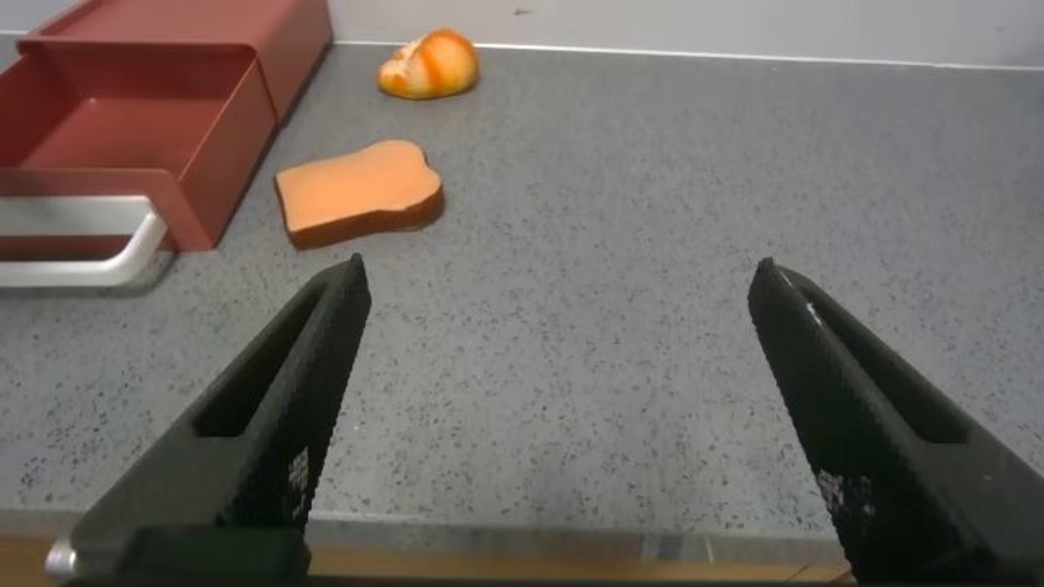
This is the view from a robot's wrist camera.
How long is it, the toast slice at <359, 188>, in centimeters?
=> 11.2 cm.
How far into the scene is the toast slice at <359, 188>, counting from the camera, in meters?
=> 0.388 m.
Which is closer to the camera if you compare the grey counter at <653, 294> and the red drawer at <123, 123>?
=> The grey counter.
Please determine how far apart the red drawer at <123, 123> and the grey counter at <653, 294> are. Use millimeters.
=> 492 mm.
